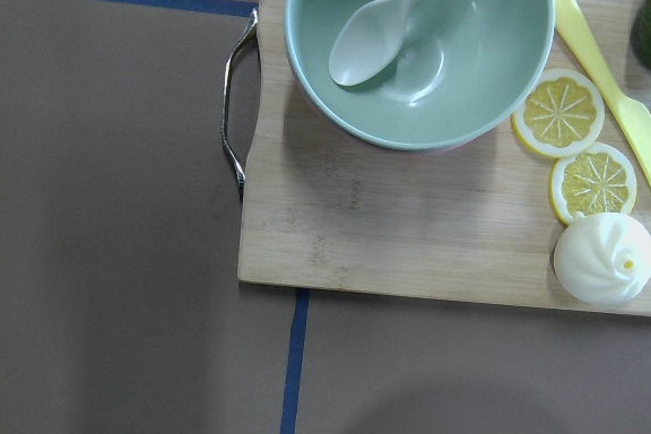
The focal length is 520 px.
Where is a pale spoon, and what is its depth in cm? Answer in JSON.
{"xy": [380, 35], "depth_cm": 29.9}
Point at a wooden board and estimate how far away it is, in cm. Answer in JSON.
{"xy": [408, 234], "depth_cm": 34.0}
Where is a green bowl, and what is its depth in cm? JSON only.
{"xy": [497, 87], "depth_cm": 28.3}
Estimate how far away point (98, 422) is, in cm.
34.4
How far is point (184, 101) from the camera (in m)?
0.341
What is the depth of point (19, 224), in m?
0.339
